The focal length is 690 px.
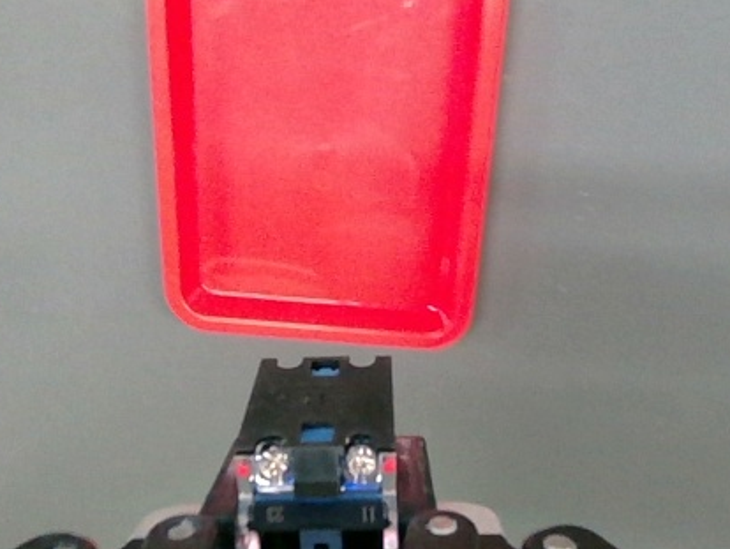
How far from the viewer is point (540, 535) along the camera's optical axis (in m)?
0.12

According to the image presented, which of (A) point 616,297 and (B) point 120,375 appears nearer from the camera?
(A) point 616,297

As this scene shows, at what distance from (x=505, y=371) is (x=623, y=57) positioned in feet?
0.94

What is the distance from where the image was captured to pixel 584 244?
57.5cm

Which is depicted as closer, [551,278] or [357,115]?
[357,115]

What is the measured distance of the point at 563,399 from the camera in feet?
2.08

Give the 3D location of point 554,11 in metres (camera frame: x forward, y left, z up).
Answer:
(0.505, -0.143, 0.198)

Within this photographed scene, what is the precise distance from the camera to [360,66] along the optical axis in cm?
53.1

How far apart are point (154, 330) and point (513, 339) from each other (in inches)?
13.00

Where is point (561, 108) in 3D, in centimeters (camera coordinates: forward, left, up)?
(53.3, -15.5, 13.1)

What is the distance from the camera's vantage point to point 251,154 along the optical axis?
1.859 ft

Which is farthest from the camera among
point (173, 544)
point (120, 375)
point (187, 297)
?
point (120, 375)

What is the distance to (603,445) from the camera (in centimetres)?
64.9

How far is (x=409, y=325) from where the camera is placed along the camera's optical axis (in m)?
0.60

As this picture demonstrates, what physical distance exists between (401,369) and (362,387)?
490 mm

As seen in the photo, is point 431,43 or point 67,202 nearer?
point 431,43

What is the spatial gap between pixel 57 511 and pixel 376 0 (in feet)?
2.00

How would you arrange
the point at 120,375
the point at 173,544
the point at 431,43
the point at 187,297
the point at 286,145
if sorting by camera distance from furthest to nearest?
the point at 120,375, the point at 187,297, the point at 286,145, the point at 431,43, the point at 173,544

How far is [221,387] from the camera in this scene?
65.8 centimetres

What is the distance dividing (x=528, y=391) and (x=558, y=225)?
162 millimetres

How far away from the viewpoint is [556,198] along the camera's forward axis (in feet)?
1.84

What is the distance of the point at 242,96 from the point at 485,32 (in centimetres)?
19.9

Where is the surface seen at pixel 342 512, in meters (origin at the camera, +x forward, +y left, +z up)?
(0.121, 0.004, -0.042)
